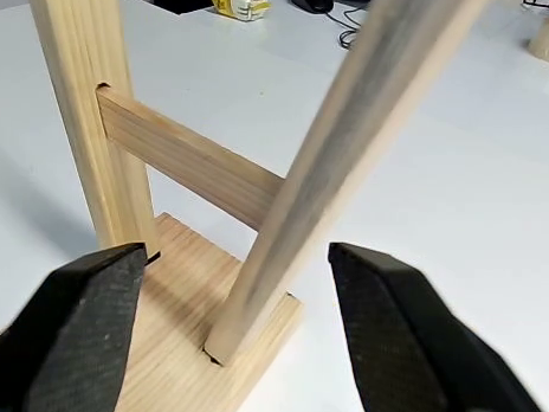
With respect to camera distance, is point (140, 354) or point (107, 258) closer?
point (107, 258)

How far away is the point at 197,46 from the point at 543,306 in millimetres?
545

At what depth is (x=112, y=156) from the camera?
198 millimetres

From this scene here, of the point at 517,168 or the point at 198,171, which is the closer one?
the point at 198,171

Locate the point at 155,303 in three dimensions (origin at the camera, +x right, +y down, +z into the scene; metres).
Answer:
(-0.077, 0.063, 0.223)

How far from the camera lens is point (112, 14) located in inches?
6.86

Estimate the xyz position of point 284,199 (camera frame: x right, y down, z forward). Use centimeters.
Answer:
(0.3, -0.2, 12.7)

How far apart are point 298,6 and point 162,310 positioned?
70.7 cm

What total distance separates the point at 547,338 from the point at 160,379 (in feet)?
0.851

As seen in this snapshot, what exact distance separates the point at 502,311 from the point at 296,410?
16.9 centimetres

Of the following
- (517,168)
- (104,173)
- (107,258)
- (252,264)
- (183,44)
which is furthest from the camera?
(183,44)

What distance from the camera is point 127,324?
0.289ft

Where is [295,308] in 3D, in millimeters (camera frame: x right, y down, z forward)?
(13, 67, 231)

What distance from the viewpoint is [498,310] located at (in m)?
0.269

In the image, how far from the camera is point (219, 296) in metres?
0.231

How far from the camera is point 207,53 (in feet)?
1.839

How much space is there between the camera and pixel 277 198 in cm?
13.2

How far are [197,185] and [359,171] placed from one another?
82mm

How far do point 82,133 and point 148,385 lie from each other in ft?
0.457

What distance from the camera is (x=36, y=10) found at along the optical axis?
15.8 cm

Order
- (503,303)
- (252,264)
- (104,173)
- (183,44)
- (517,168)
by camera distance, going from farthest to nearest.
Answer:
(183,44)
(517,168)
(503,303)
(104,173)
(252,264)

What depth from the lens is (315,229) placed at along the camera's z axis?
126 millimetres
